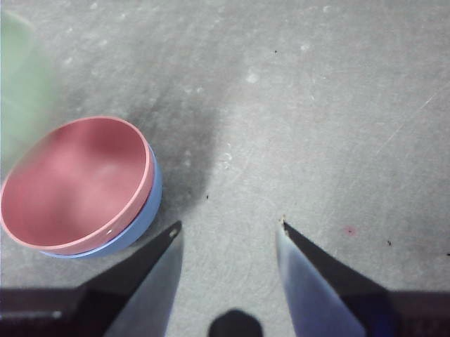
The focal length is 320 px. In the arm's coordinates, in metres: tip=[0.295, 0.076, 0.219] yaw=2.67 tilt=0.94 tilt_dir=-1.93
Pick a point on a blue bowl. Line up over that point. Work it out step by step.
Blue bowl: at (135, 229)
Spot straight below the gripper: (260, 306)
Offset right in the image ~ -0.107 m
Offset up in the image ~ 0.056 m
Image right, in the arm's axes = (cos(yaw), sin(yaw)) = (cos(2.67), sin(2.67)) = (-0.891, 0.454)
Image up, in the arm's axes = (-sin(yaw), cos(yaw)) = (-0.454, -0.891)
Move = offset right * image right + offset up * image up = -0.107 * (-0.891, 0.454) + 0.056 * (-0.454, -0.891) = (0.070, -0.098) m
Goal = tip + move = (0.295, 0.076) + (0.070, -0.098) = (0.365, -0.022) m
Length of the move = sqrt(0.070**2 + (-0.098)**2) = 0.120 m
Lined up to begin with (within 0.02 m)? 0.120 >= 0.02, so no
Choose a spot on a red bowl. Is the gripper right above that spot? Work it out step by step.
Red bowl: at (80, 186)
Spot straight below the gripper: (260, 306)
Offset right in the image ~ -0.205 m
Offset up in the image ~ 0.130 m
Image right, in the arm's axes = (cos(yaw), sin(yaw)) = (cos(2.67), sin(2.67)) = (-0.891, 0.454)
Image up, in the arm's axes = (-sin(yaw), cos(yaw)) = (-0.454, -0.891)
Move = offset right * image right + offset up * image up = -0.205 * (-0.891, 0.454) + 0.130 * (-0.454, -0.891) = (0.124, -0.209) m
Goal = tip + move = (0.295, 0.076) + (0.124, -0.209) = (0.419, -0.133) m
Length of the move = sqrt(0.124**2 + (-0.209)**2) = 0.243 m
Lined up (within 0.02 m)? 0.243 >= 0.02, so no
